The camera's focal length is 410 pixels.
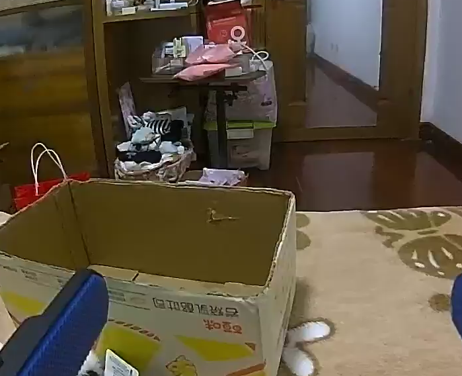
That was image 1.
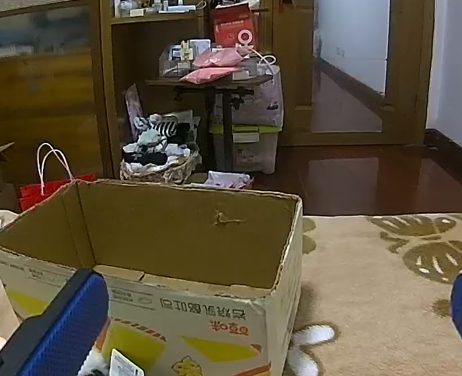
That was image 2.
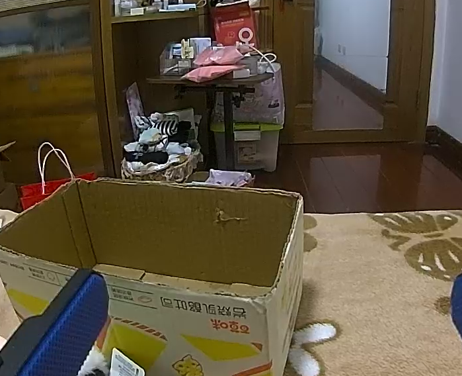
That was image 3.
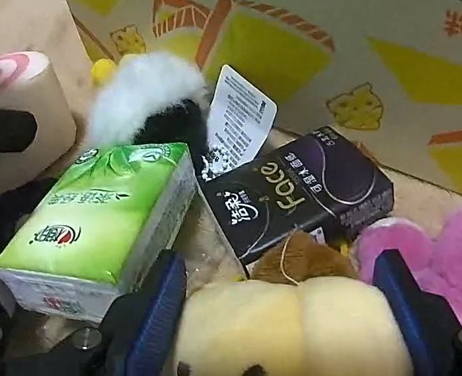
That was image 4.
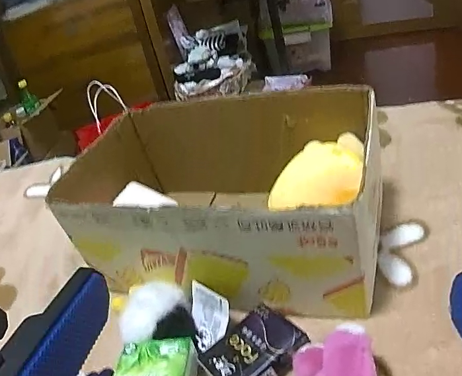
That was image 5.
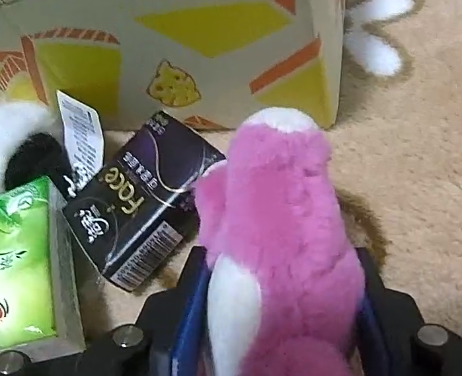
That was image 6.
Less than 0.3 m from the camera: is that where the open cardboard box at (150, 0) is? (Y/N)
Y

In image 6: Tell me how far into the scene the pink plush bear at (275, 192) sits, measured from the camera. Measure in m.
Estimated at 0.09 m.

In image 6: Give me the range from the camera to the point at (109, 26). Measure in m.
About 0.14 m from the camera.

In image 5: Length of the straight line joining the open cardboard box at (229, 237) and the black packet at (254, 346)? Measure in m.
About 0.08 m.

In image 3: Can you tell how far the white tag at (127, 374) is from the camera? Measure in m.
About 0.28 m from the camera.

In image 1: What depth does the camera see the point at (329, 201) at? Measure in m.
I'd say 1.54 m.

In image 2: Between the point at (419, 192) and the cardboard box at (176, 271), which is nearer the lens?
The cardboard box at (176, 271) is closer.

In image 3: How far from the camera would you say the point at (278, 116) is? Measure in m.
The point at (278, 116) sits about 1.64 m away.

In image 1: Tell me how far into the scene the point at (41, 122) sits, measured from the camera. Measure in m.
It's roughly 1.50 m from the lens.

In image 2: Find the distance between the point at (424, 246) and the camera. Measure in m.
It's about 0.45 m away.

